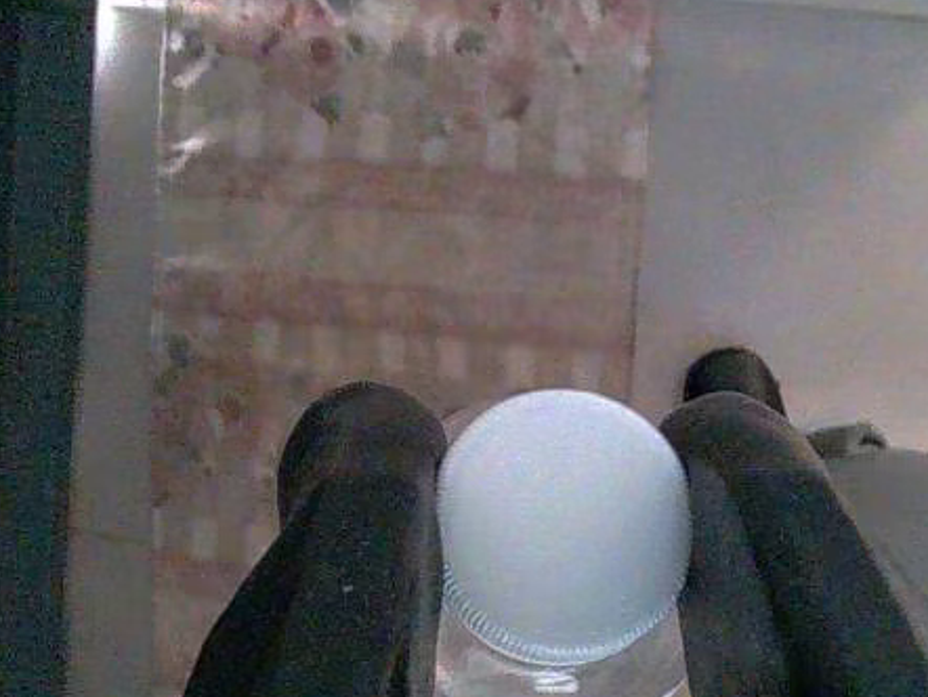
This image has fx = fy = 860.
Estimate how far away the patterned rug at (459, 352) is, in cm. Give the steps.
Physical span ≈ 39.3 cm
Edge pixels: (153, 340), (631, 359)
Span in the image = √((631 − 153)² + (359 − 340)²) = 478 px
Depth = focal length × physical span ÷ span in the image = 860 × 39.3 ÷ 478 = 70.7 cm
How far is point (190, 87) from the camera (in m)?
0.674
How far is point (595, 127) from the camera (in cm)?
63.1
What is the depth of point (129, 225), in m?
0.701
